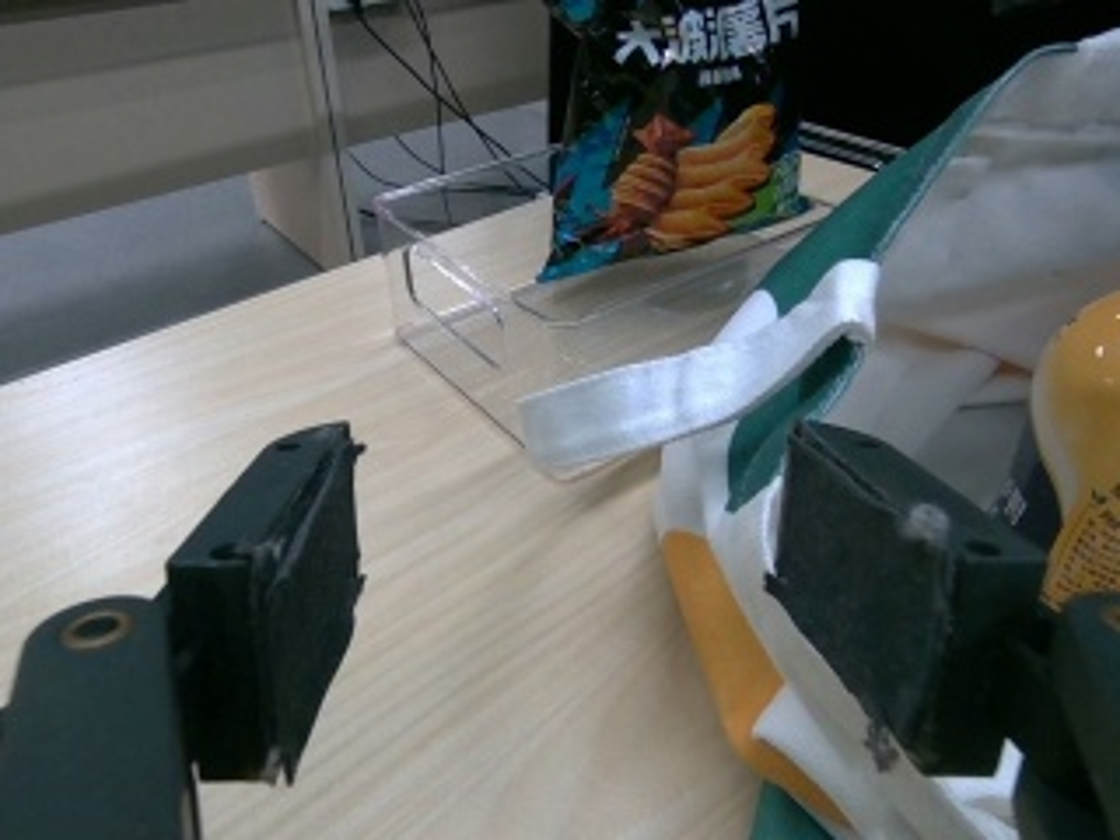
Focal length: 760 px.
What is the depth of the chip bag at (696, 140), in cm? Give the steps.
Physical size ≈ 12.3 cm
Edges: (565, 140), (796, 140)
Size in pixels = 796 - 565 = 231 px
Depth = focal length · physical size / size in pixels = 760 · 12.3 / 231 = 40.5 cm
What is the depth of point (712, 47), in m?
0.356
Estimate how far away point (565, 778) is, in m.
0.226
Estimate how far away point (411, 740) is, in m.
0.236
